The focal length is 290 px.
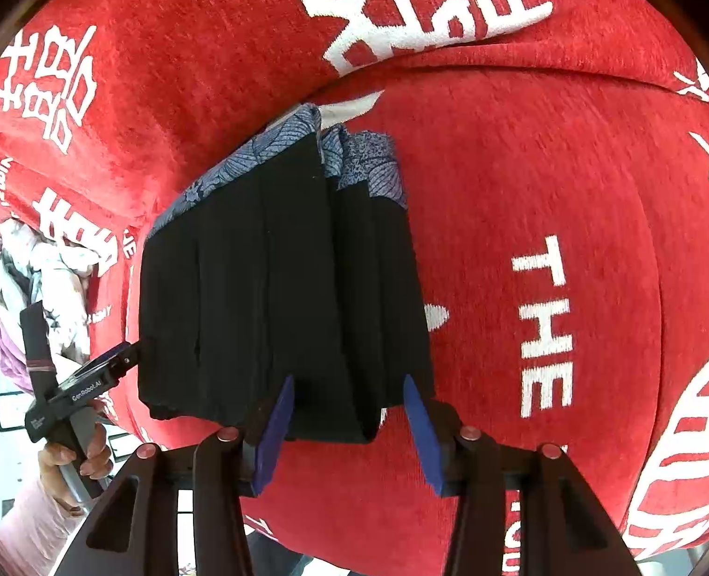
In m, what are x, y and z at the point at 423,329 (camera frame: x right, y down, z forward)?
(0.036, 0.021, 0.146)

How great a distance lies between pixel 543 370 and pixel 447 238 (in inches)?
4.14

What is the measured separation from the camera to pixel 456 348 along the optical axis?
16.9cm

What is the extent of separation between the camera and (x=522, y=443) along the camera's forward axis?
140 mm

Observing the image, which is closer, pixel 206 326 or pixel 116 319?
pixel 206 326

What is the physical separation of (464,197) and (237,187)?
157 mm

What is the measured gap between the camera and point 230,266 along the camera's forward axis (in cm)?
17.1

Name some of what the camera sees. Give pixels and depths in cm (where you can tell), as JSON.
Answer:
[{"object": "pale pink sleeve", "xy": [30, 526]}, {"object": "patterned band", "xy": [369, 166]}, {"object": "pants", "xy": [271, 287], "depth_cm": 15.3}]

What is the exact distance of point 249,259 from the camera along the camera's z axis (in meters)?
0.164

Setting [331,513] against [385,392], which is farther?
[331,513]

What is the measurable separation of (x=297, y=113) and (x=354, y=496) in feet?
0.944

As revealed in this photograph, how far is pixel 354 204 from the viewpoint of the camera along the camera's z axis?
6.11 inches

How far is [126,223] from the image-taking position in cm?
45.3

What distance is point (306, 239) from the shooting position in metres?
0.150

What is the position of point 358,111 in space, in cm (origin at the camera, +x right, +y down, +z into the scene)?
(0.4, -15.8, 22.1)

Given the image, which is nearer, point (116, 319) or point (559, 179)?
point (559, 179)

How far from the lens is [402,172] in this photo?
201 millimetres

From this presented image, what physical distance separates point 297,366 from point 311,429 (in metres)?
0.033
